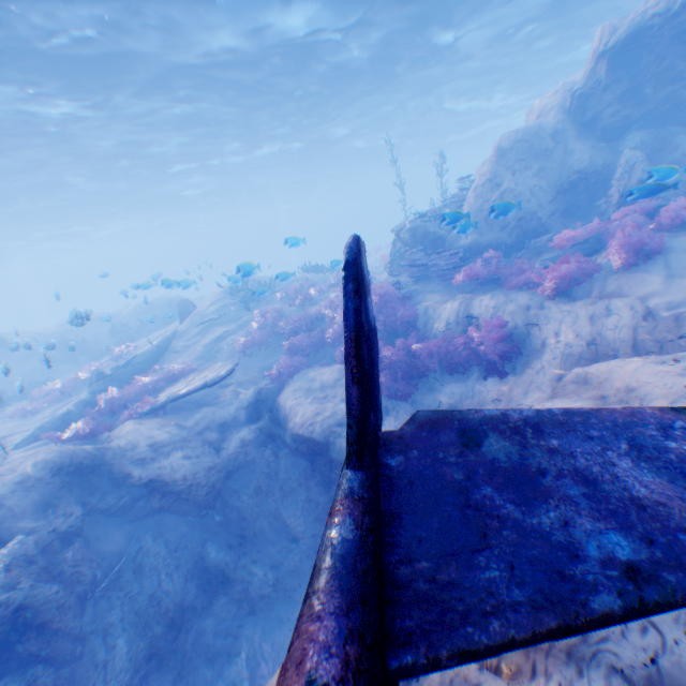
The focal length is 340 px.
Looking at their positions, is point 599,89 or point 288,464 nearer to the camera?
point 288,464

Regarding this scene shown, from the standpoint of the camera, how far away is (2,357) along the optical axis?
66.6ft

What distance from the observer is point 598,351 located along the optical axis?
23.3 feet

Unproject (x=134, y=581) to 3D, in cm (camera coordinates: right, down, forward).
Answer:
(-491, 561, 807)

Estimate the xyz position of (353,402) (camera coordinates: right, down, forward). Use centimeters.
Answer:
(6, 36, 210)

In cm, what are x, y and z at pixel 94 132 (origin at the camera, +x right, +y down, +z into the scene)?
(-1390, -1180, 1922)

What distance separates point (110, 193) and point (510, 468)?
38.6 meters

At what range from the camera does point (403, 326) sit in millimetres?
11258

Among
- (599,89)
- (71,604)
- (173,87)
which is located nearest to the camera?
(71,604)

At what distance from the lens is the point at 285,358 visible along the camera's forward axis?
12.5 meters

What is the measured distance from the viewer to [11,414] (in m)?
15.4

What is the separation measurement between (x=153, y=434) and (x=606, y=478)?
33.1ft

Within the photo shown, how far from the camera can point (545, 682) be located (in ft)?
7.12

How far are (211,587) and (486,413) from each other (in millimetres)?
10359

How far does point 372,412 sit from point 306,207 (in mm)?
73625

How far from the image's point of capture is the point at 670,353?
18.5 ft

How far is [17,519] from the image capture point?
23.3ft

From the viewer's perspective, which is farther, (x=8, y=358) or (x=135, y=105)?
(x=8, y=358)

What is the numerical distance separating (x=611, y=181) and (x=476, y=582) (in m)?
13.7

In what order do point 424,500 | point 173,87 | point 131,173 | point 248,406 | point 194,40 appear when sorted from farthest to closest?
point 131,173
point 173,87
point 194,40
point 248,406
point 424,500

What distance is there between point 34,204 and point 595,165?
38.6 metres

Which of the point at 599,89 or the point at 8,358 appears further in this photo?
the point at 8,358

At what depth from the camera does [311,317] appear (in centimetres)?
1509
